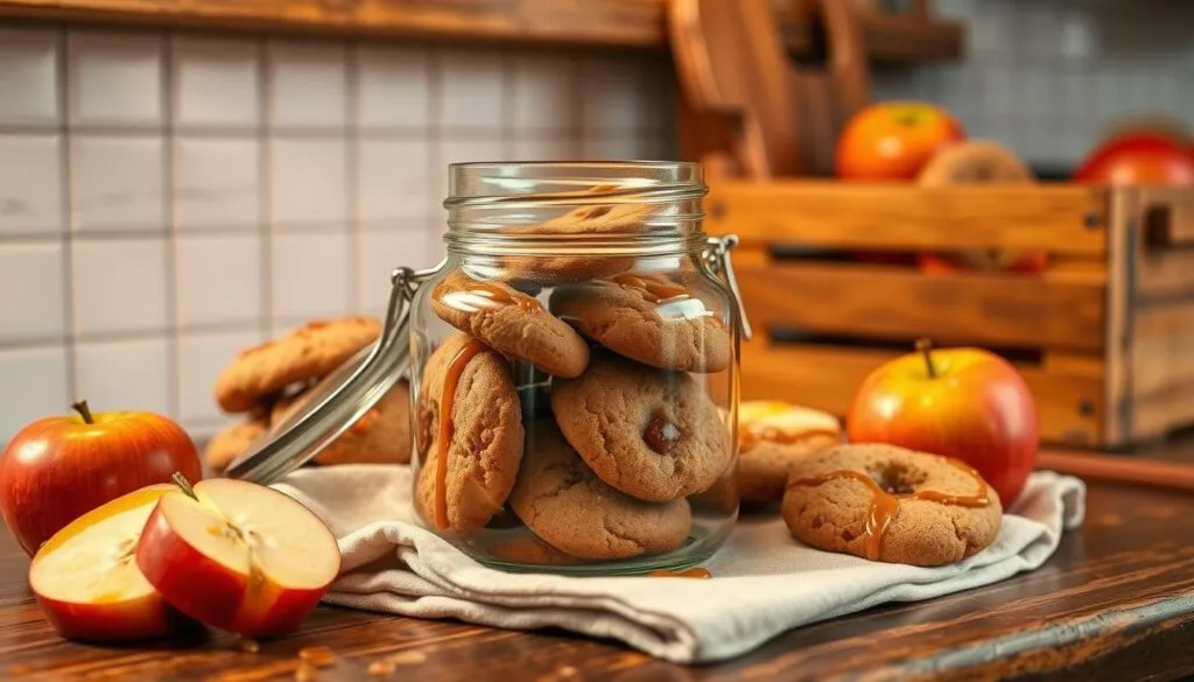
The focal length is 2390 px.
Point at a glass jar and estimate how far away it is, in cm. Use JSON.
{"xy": [557, 373], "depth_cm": 87.2}
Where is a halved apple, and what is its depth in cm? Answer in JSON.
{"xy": [238, 555], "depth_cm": 83.9}
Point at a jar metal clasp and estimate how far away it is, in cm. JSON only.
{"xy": [728, 274], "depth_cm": 98.5}
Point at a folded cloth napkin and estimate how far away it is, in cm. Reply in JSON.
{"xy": [652, 607], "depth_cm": 82.4}
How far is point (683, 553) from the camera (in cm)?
91.5
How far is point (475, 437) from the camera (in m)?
0.882
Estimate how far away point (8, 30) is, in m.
1.198
